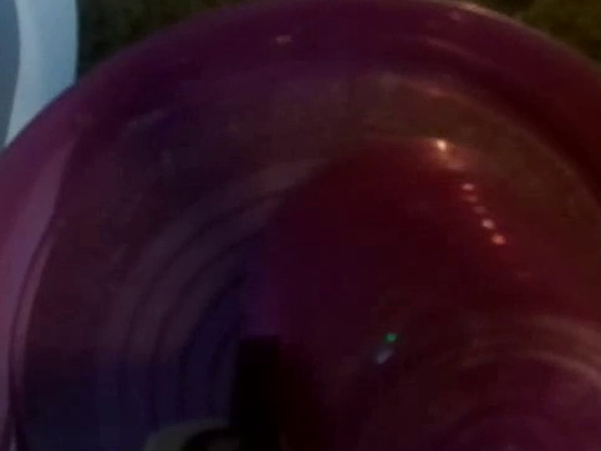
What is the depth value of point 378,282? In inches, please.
~5.6 in
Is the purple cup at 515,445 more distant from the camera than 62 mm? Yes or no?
yes
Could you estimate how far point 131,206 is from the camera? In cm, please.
~20.1 cm
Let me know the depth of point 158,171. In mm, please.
~199 mm
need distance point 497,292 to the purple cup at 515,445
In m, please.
~0.022 m
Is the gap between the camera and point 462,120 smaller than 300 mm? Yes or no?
yes
